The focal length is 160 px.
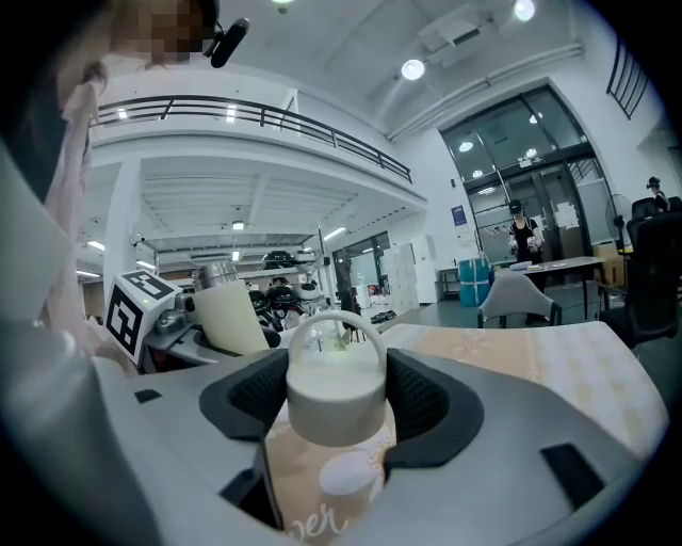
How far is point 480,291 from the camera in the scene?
2372 millimetres

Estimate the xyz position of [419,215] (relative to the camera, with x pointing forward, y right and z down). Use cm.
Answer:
(401.2, 224.1, -151.5)

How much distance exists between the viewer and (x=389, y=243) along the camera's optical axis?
5.16m

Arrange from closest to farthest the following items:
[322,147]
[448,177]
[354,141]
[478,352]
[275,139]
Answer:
[478,352] → [275,139] → [322,147] → [354,141] → [448,177]

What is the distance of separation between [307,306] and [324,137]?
294.0cm

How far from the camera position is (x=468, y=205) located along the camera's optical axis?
297.6 cm

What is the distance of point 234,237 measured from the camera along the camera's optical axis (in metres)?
1.59

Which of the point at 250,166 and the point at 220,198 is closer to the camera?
the point at 250,166

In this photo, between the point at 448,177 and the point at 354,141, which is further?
the point at 448,177

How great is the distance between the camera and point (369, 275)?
5.89 metres

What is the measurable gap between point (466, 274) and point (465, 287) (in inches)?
9.65

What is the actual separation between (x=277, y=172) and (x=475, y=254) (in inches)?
162.61

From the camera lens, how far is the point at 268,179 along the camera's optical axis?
6.357 feet

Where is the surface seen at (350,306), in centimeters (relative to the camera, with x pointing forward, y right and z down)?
(237.5, 18.5, 53.4)

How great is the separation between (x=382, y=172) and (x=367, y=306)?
14.016 ft

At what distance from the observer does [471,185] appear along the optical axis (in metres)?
2.94

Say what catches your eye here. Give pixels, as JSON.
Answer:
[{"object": "bottle", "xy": [227, 311]}]

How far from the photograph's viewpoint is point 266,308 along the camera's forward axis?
1.45m
